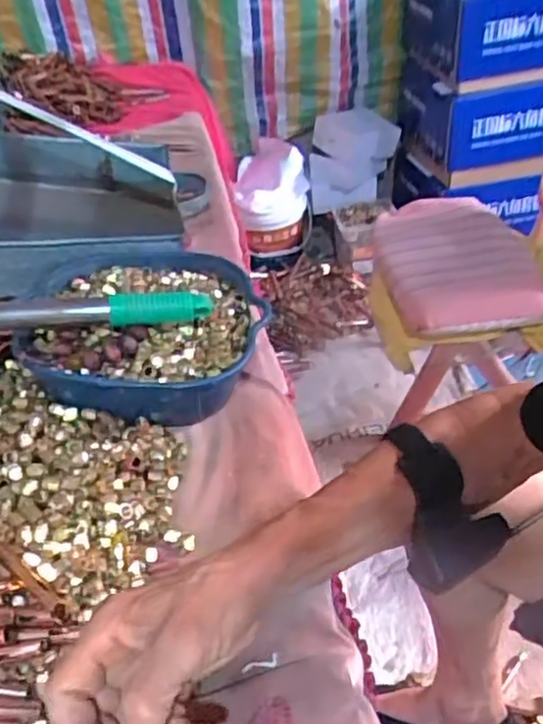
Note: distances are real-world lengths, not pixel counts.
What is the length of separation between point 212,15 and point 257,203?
460mm

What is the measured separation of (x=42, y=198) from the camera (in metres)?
0.96

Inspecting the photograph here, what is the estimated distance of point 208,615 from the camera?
34.1cm

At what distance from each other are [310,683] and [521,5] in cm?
152.5

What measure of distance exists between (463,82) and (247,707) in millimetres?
1439

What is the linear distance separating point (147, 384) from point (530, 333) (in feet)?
2.37

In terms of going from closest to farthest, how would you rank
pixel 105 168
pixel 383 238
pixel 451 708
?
pixel 451 708 → pixel 105 168 → pixel 383 238

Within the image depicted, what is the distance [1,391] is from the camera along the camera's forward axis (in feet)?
2.02

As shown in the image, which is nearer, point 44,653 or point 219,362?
point 44,653

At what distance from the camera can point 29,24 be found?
4.945 feet

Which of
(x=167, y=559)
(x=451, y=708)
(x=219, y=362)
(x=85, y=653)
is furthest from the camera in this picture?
(x=451, y=708)

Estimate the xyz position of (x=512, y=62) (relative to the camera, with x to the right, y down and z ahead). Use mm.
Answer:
(533, -662, 1504)

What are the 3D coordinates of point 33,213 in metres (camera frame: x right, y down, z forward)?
(-0.319, -0.199, 0.926)

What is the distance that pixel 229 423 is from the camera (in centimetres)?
62.8

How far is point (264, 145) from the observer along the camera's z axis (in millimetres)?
1796

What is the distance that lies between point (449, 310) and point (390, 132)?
2.874ft

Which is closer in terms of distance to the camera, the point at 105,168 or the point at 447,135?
the point at 105,168

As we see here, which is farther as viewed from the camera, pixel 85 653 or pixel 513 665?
pixel 513 665

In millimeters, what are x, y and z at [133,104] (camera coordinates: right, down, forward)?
(-280, -525, 1413)

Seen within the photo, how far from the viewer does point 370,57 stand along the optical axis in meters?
1.79

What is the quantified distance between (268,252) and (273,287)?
0.347ft

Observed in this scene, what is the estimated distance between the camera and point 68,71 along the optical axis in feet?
4.67

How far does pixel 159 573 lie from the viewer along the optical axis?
1.672 feet
